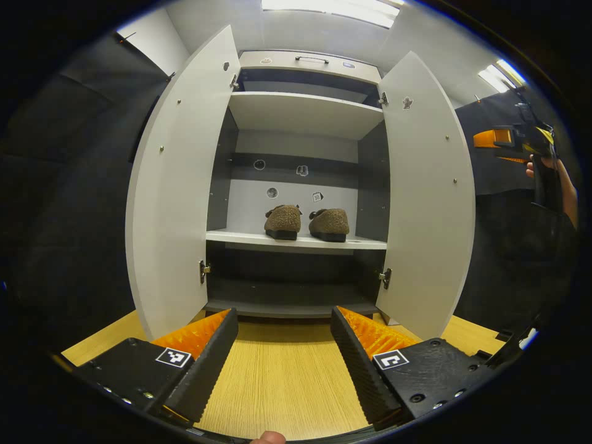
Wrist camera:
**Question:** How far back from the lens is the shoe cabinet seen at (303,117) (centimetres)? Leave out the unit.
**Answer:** 58.4

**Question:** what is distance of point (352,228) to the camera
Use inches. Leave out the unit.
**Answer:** 30.1

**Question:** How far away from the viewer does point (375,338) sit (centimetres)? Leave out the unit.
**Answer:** 9.2

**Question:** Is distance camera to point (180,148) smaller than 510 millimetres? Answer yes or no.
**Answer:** yes

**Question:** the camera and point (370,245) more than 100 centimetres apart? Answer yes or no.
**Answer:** no

